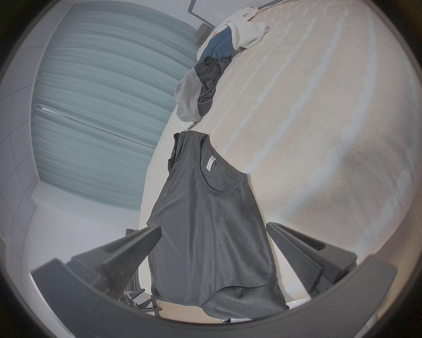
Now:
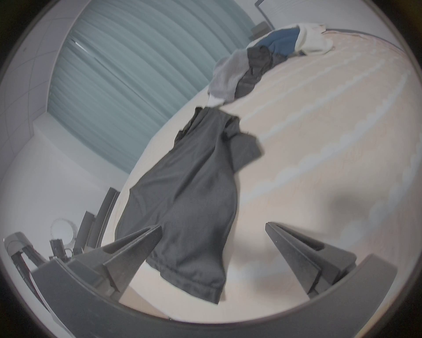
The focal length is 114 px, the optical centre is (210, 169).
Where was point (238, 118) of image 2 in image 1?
[207, 135]
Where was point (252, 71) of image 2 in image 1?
[206, 85]
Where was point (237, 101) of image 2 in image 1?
[203, 119]
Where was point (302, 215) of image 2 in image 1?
[262, 195]
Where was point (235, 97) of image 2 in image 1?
[201, 115]
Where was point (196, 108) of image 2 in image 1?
[175, 135]
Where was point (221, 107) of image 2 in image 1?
[193, 128]
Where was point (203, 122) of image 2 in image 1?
[184, 146]
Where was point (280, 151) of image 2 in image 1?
[240, 155]
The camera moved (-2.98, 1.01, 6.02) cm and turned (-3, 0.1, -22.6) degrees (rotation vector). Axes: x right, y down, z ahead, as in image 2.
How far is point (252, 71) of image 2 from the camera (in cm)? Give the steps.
In image 1: (206, 85)
Lens distortion: too large to triangulate
Estimated depth ≈ 28.4 cm
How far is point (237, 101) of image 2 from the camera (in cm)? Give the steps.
In image 1: (203, 119)
Lens distortion: too large to triangulate
Estimated depth ≈ 28.7 cm
